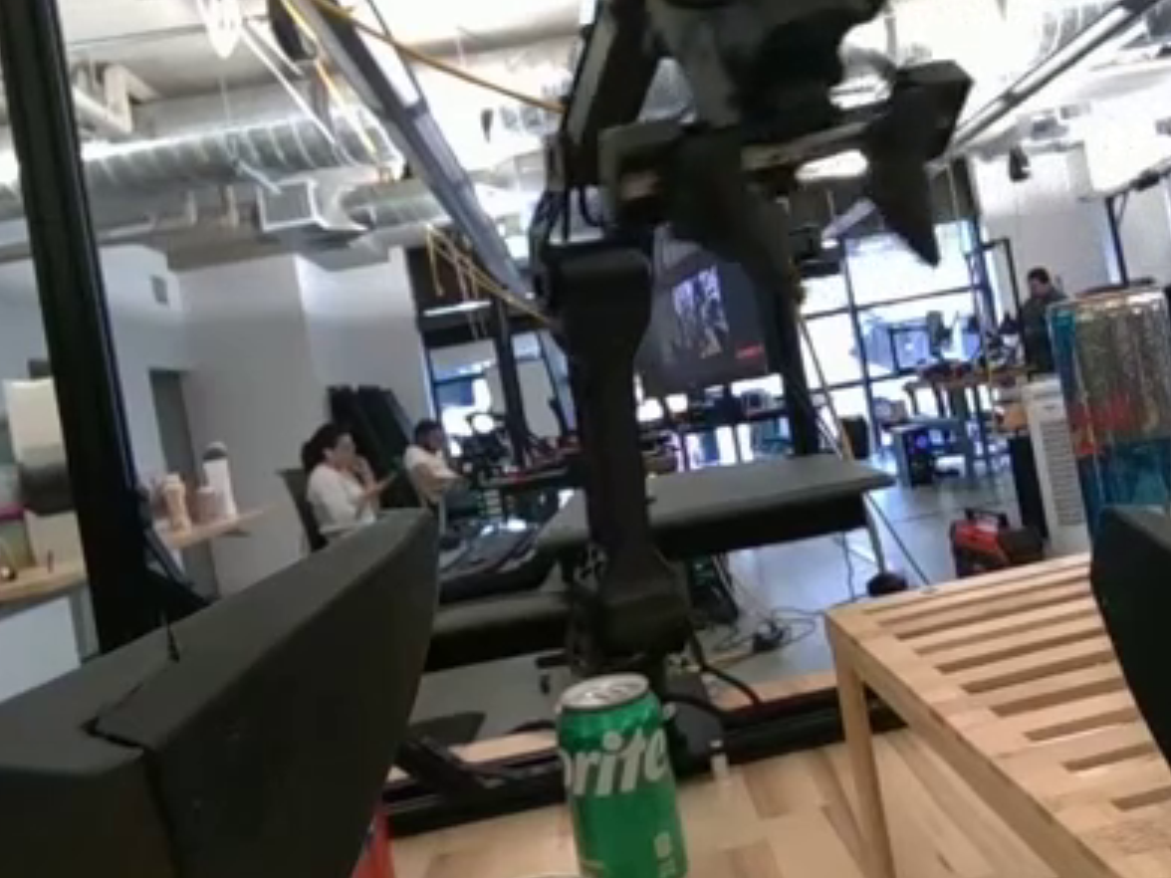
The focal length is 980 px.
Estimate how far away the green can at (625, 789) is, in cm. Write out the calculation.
Physical size: about 6.3 cm
Edges: (567, 799), (673, 781)
Size in the image = sqrt((673 - 567)^2 + (799 - 781)^2) = 108 px
Distance = focal length * physical size / size in the image = 980 * 6.3 / 108 = 57.2 cm
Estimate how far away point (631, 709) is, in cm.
56.9
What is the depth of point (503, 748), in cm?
89.0
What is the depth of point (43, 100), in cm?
72.0
